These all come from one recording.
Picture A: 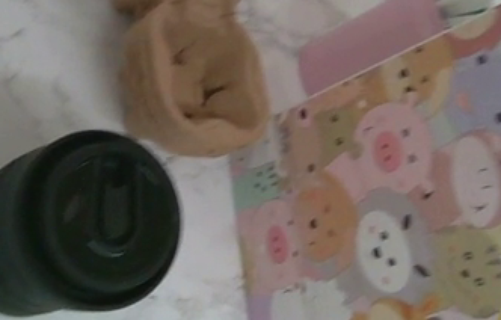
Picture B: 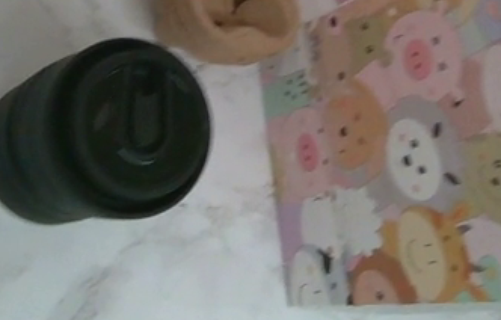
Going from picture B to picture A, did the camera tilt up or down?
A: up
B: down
A
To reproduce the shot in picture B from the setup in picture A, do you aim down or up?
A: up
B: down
B
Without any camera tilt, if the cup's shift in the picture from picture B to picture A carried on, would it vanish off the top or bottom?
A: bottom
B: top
A
